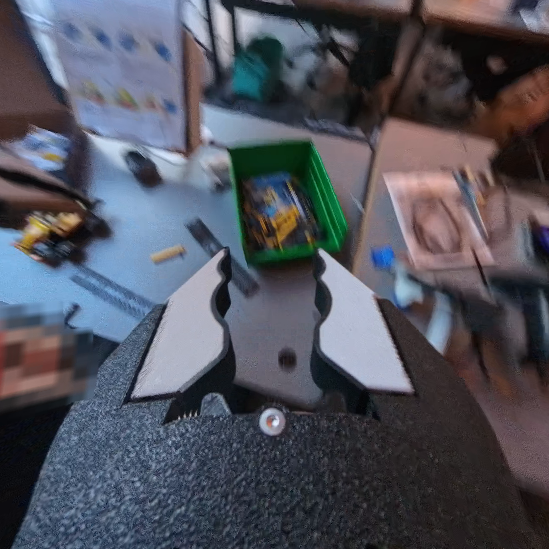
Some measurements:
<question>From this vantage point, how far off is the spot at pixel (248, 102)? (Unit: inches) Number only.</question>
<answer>75.4</answer>
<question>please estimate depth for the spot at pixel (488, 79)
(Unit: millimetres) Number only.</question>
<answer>1559</answer>
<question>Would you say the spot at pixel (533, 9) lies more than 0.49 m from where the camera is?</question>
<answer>yes</answer>
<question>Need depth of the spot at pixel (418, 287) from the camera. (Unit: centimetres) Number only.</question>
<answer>36.9</answer>
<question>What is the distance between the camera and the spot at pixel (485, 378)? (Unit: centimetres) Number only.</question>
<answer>35.7</answer>
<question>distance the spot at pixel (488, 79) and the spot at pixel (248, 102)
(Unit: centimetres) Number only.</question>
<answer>170.4</answer>
